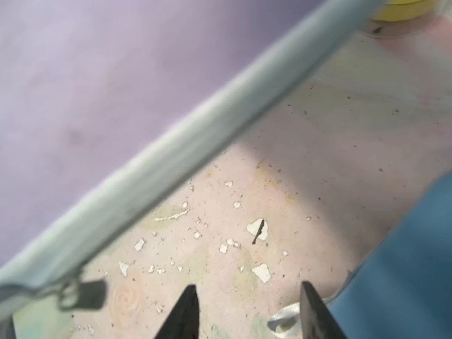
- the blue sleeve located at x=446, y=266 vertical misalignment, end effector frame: Down 0.048 m.
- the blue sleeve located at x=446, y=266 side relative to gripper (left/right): Right.
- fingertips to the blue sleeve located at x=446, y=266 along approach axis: 0.052 m.
